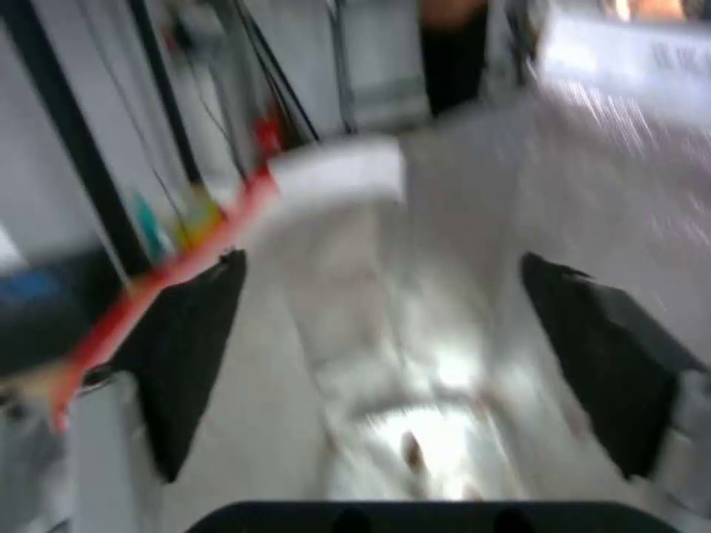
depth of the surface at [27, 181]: 68 centimetres
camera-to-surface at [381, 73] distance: 276 centimetres
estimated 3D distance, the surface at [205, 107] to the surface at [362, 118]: 147 centimetres
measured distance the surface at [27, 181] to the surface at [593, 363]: 92 centimetres
